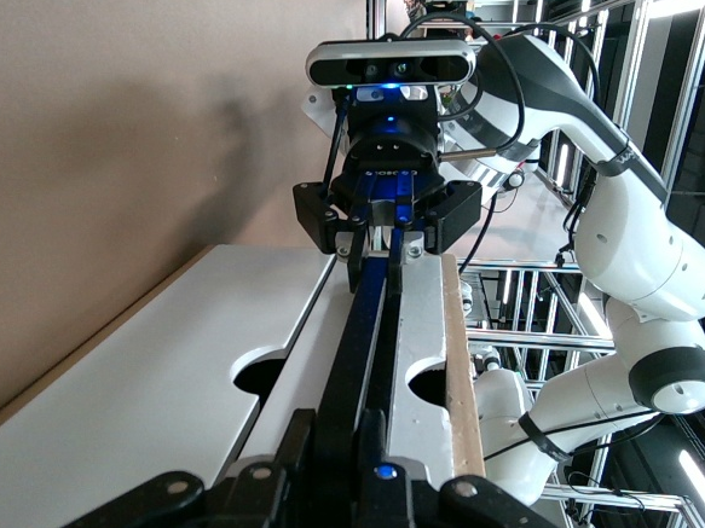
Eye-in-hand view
Find any bar. Give the pixel, then the depth in inches. Answer: (367,340), 7.5 inches
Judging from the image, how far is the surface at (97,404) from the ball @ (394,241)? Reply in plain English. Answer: I don't see any ball in this image.
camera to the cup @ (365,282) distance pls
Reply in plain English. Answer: I don't see the cup anywhere in the frame.
How far from the camera would you say the surface at (518,61) is? Reply in plain English. Answer: The distance between the lens and the surface at (518,61) is 17.5 inches.
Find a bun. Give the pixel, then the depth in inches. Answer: I can't answer that: there isn't a bun in the photo.
